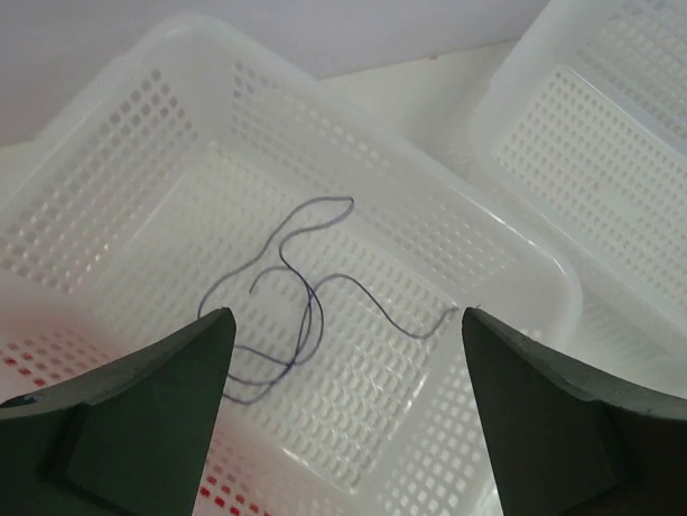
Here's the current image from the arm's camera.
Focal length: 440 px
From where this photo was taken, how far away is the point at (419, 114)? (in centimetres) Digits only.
42.6
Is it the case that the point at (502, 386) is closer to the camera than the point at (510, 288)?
yes
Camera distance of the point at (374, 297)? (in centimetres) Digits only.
37.8
